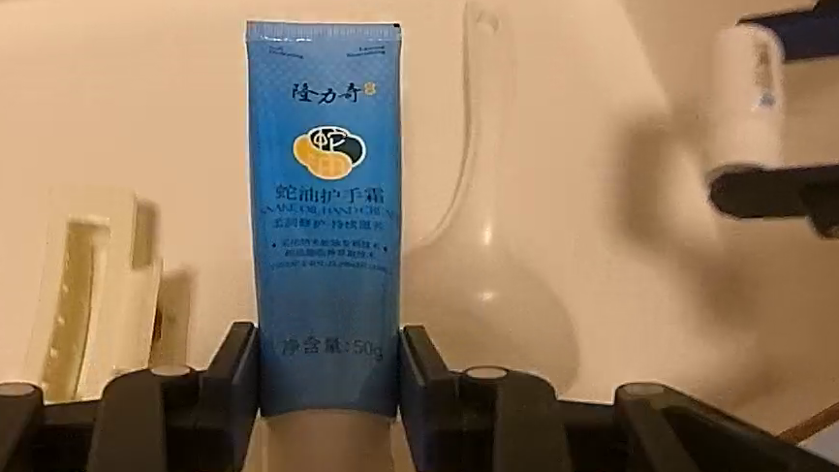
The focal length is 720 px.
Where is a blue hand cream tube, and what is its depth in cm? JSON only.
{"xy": [312, 442], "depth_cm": 13.1}
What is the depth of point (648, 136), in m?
0.302
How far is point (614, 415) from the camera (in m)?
0.090
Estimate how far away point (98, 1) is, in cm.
29.5
